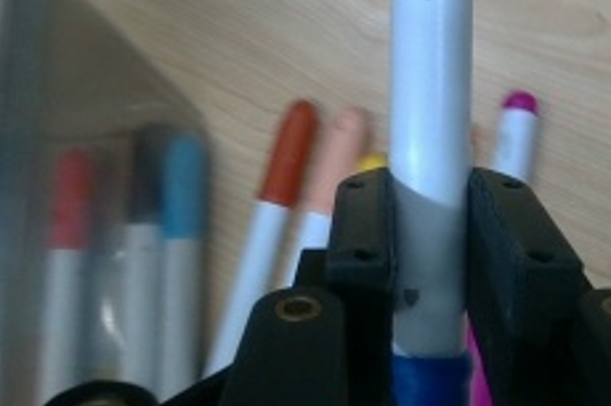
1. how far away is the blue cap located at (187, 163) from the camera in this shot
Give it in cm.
25.2
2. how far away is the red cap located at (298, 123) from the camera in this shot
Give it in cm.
24.8
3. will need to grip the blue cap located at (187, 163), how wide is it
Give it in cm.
1.8
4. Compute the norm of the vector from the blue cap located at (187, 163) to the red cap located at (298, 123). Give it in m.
0.052
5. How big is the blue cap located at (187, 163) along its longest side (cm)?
4.5
